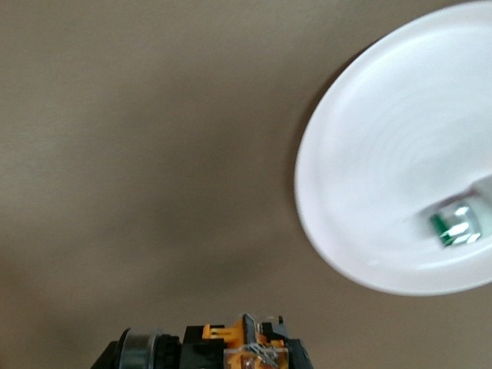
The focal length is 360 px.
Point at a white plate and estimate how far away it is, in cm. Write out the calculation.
Pixel: (422, 119)
Endpoints: (409, 23), (409, 294)
Apparent size = 294 - 23 = 271 px
True size ≈ 18.0 cm
Depth = focal length · true size / apparent size = 360 · 18.0 / 271 = 23.9 cm
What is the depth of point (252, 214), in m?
0.267
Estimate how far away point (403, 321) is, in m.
0.299
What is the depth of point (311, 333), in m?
0.314
